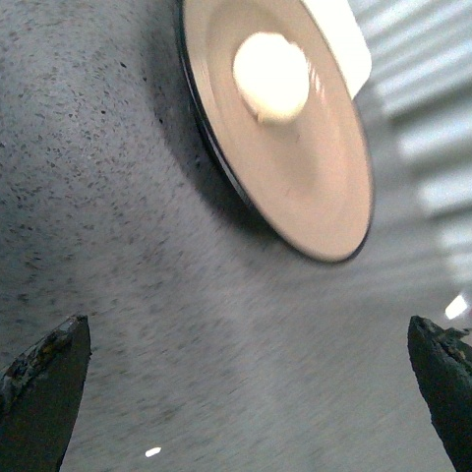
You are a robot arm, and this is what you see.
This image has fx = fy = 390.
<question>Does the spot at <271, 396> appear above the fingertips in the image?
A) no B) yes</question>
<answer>A)</answer>
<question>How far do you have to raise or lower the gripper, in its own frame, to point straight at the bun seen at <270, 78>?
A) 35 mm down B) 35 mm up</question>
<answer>B)</answer>
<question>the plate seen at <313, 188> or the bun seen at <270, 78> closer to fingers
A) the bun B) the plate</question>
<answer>A)</answer>
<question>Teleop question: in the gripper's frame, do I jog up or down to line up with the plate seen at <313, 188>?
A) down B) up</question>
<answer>A)</answer>
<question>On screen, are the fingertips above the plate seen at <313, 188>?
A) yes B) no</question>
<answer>B)</answer>
